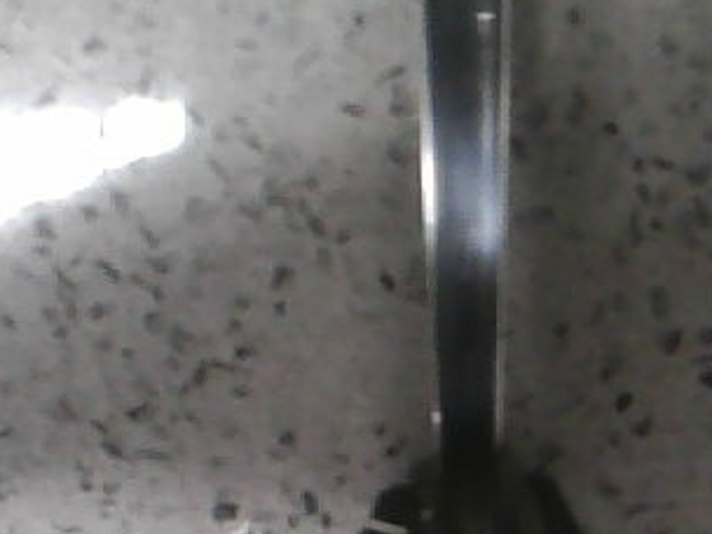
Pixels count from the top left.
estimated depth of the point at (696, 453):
12.3 cm.
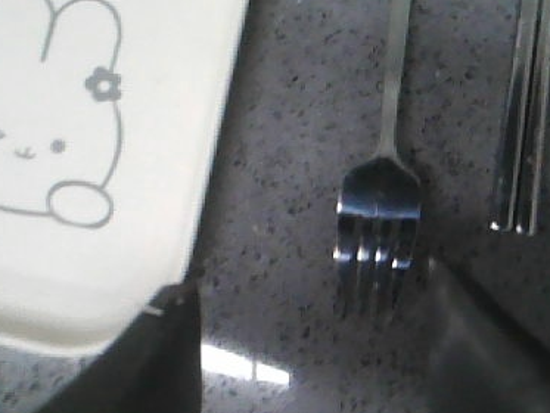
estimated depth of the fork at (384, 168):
22.1 cm.
